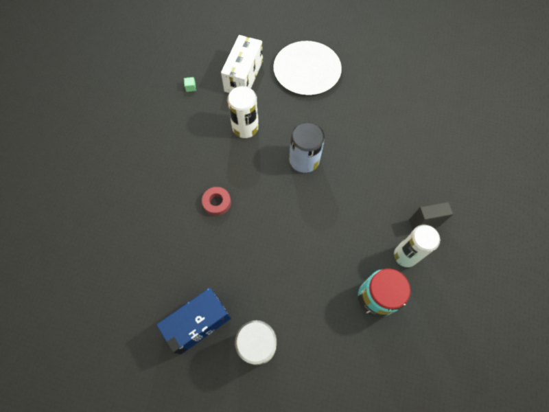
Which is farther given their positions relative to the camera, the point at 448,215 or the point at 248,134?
the point at 248,134

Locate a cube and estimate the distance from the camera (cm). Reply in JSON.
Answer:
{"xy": [189, 84], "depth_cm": 103.2}

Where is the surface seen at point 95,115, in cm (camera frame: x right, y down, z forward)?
(-46.3, -23.4, 102.6)

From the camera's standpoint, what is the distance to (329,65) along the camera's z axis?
1078 mm

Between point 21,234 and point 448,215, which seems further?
point 21,234

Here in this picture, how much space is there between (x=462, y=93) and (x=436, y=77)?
0.263 ft

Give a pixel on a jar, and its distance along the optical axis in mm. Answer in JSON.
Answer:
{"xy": [383, 292], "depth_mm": 744}

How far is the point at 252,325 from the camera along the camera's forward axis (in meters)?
0.721

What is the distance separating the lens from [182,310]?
0.764 meters

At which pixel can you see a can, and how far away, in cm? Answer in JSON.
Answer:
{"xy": [306, 147], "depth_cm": 86.3}

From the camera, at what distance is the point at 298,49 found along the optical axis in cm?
109.6

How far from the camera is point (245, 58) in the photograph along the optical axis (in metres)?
1.003

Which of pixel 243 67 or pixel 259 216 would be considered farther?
pixel 243 67

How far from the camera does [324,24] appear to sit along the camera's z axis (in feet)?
3.760

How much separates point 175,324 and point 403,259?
1.576ft

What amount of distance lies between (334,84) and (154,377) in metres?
0.811

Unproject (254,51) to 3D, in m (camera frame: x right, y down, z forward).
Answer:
(-0.051, -0.392, 1.012)

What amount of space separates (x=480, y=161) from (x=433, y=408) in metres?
0.576

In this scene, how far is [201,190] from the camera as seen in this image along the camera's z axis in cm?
94.4

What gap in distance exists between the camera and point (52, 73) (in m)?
1.077

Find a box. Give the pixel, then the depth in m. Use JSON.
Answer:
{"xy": [431, 215], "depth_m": 0.839}
